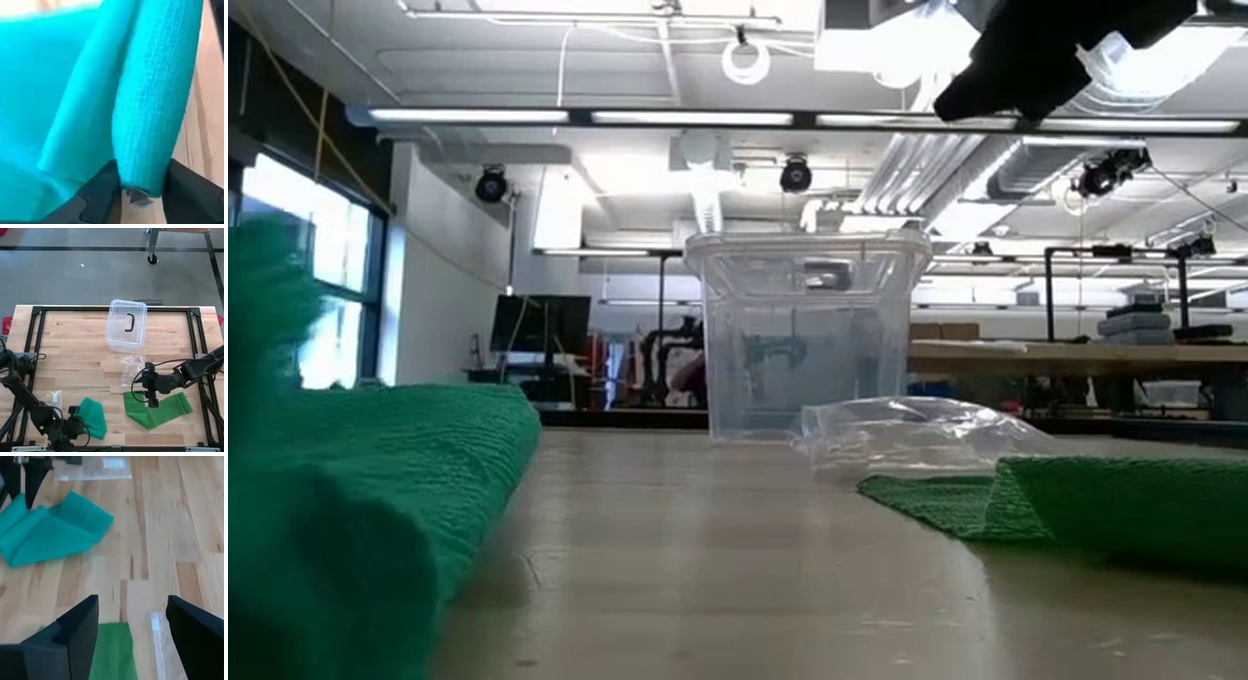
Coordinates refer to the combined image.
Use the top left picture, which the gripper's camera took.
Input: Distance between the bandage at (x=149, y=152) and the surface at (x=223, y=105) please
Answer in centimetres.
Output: Straight line: 9.5 cm.
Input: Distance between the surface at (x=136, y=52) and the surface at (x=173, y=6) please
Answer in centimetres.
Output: Straight line: 2.1 cm.
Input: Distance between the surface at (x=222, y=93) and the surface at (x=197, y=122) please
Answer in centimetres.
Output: Straight line: 2.7 cm.
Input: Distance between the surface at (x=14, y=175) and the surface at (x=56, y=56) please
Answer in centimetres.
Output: Straight line: 7.2 cm.
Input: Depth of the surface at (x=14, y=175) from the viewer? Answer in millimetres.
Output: It's about 138 mm away.
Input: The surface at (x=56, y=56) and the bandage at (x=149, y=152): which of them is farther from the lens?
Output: Farther: the surface at (x=56, y=56)
